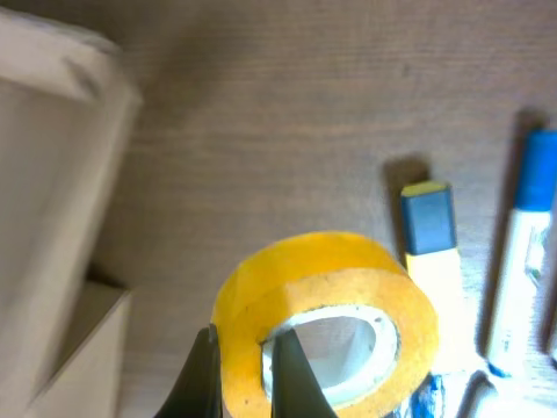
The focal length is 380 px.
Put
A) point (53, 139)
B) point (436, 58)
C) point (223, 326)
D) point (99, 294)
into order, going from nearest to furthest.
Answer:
point (223, 326) < point (53, 139) < point (436, 58) < point (99, 294)

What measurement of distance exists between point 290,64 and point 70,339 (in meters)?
0.17

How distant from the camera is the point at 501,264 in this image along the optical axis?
217 millimetres

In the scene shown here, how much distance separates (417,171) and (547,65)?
74mm

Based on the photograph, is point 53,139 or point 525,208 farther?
point 525,208

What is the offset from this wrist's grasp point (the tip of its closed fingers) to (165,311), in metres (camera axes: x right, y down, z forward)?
(-0.064, 0.030, 0.139)

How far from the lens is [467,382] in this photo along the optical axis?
24.1cm

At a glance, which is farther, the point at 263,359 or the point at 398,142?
the point at 398,142

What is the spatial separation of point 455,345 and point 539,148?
0.11 m

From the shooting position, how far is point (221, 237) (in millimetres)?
217

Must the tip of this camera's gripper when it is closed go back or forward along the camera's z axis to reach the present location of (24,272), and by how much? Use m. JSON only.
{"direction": "forward", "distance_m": 0.048}

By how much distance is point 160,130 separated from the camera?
19.9 cm

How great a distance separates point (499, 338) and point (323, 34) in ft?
0.62

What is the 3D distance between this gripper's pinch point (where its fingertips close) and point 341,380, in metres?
0.03

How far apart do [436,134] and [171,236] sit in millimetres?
154

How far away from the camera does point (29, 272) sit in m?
0.14

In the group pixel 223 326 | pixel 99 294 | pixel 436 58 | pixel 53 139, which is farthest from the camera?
pixel 99 294

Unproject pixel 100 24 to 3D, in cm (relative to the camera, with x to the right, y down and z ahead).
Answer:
(-9.1, -9.4, 18.4)

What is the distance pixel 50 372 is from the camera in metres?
0.15

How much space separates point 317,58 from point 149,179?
11.0cm

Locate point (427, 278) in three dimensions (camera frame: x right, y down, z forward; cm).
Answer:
(7.7, 3.6, 20.3)

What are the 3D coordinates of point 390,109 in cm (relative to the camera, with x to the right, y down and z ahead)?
(5.6, -5.0, 19.3)

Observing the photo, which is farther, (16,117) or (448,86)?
(448,86)

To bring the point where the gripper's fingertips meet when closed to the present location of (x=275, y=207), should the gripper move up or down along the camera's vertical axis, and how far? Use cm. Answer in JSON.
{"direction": "up", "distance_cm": 3.5}

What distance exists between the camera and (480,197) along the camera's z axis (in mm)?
206

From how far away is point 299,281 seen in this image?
8.9 centimetres

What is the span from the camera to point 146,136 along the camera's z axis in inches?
7.89
